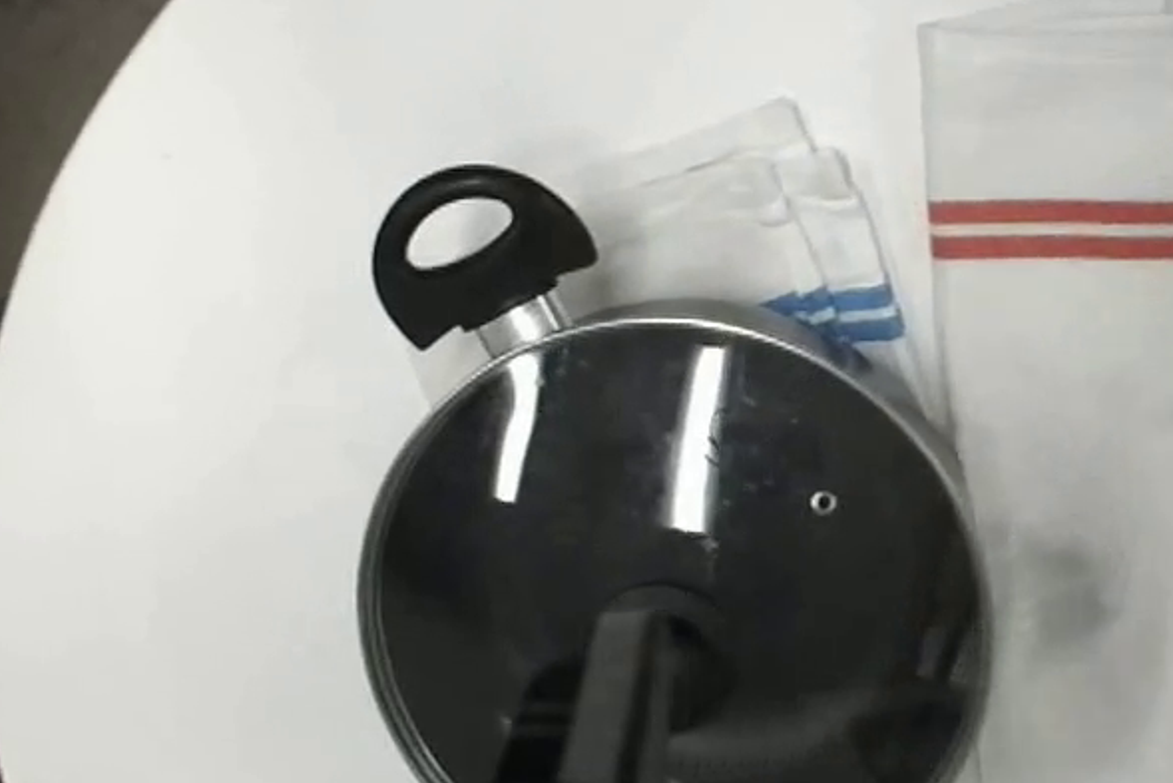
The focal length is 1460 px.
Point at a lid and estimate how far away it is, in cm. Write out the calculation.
Position in the image: (664, 457)
Edge pixels: (382, 494), (982, 671)
Size in the image = √((982 − 382)² + (671 − 494)²) = 626 px
True size ≈ 24.1 cm
Distance from the camera = focal length × true size ÷ size in the image = 1460 × 24.1 ÷ 626 = 56.2 cm
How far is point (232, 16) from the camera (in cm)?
63.1
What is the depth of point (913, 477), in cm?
52.8
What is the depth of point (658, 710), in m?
0.14
